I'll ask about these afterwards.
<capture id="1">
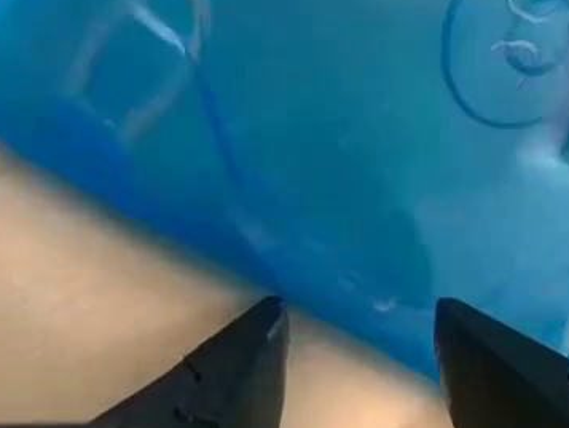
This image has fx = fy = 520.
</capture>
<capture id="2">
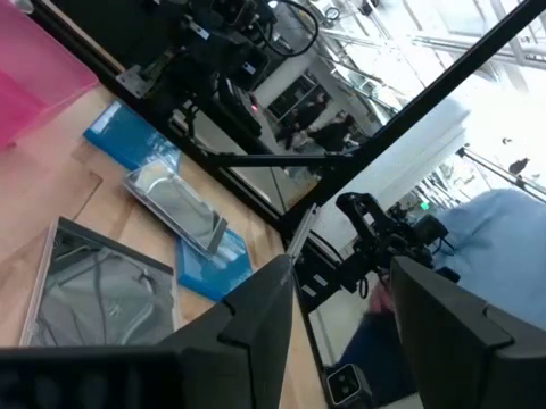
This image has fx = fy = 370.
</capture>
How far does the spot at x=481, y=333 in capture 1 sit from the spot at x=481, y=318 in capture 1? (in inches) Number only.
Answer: 0.3
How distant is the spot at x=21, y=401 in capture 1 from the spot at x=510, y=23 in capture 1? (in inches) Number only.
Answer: 5.7
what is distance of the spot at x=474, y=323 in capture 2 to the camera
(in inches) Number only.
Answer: 2.5
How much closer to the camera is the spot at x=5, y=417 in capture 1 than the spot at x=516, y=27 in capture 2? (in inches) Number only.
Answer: 20.9
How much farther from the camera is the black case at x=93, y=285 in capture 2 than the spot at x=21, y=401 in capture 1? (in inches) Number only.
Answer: 9.4
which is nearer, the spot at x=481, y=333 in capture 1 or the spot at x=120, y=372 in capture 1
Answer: spot at x=481, y=333 in capture 1
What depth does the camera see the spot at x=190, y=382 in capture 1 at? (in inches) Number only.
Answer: 2.7
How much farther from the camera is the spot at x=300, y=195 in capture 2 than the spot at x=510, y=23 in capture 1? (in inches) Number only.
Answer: 28.2
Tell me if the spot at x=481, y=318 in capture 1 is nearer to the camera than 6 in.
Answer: yes
